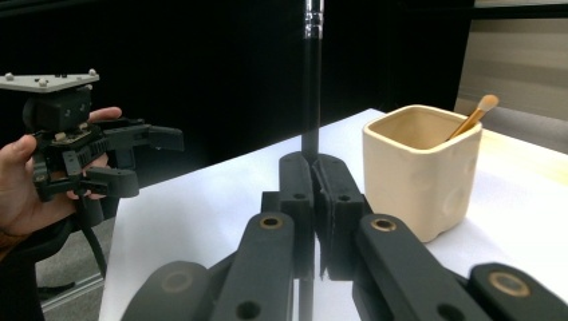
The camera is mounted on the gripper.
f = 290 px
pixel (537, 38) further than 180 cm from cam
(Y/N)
N
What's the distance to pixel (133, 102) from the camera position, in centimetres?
approx. 72.3 cm
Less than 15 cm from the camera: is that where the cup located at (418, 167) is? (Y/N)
N
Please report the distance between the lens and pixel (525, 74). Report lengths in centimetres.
approx. 123.6 cm
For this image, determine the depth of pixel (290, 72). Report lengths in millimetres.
approx. 867 mm
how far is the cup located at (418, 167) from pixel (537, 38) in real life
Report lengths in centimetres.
approx. 138.7 cm
